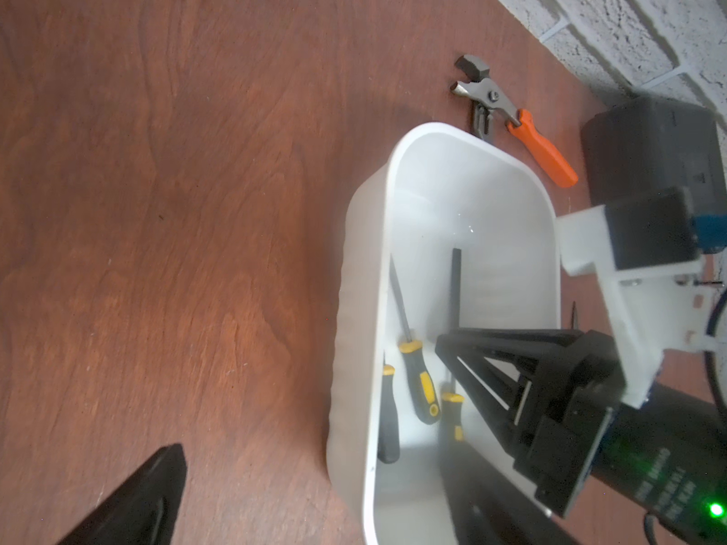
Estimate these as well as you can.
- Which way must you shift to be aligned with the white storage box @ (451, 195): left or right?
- Right.
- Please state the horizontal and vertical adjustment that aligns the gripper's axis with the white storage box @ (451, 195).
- 0.112 metres right, then 0.027 metres up.
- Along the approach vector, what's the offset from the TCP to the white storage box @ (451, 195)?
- 0.195 metres.
